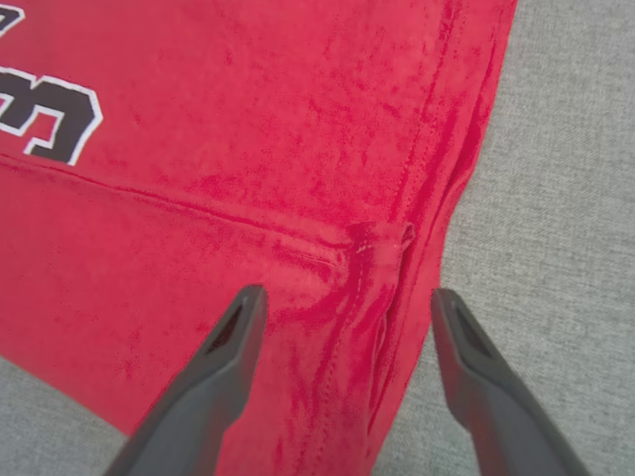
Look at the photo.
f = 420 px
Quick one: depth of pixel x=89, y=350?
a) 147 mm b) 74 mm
a
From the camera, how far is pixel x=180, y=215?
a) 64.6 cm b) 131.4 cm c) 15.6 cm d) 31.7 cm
c
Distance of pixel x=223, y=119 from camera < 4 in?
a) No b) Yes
a
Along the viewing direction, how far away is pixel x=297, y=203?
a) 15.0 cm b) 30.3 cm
a
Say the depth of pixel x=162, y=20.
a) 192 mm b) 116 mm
a
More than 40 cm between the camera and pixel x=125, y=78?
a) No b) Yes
a
